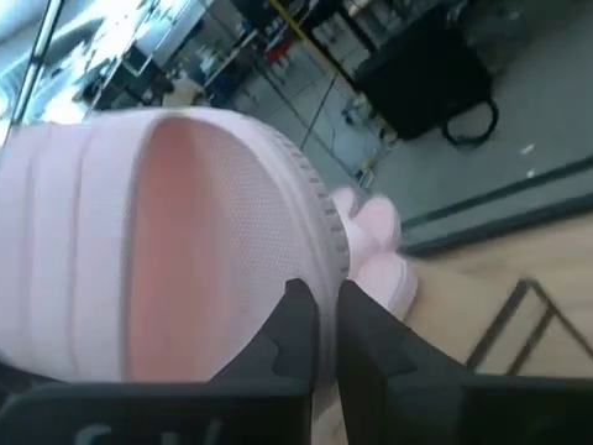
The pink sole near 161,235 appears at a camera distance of 0.130 metres.
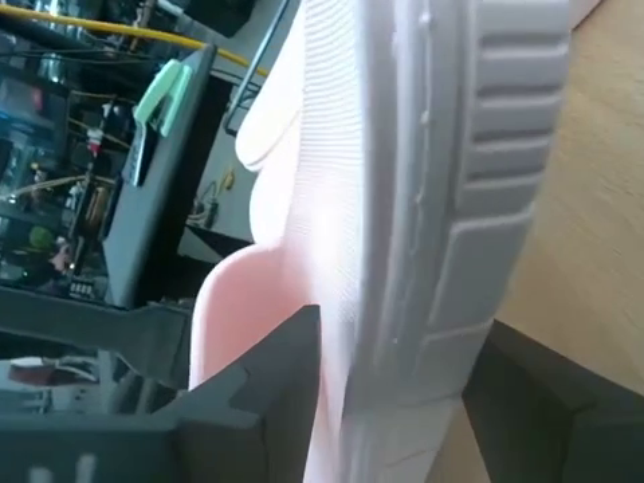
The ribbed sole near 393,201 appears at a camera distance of 0.068 metres.
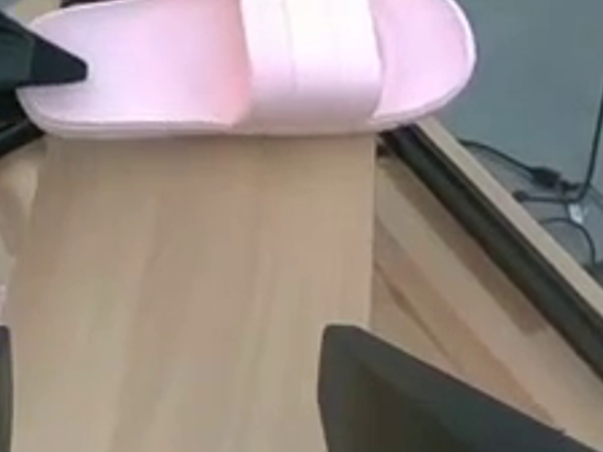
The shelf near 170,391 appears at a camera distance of 0.435 metres.
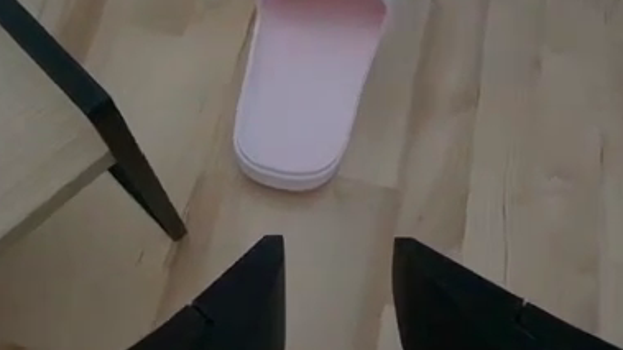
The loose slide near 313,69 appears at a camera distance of 0.380 metres.
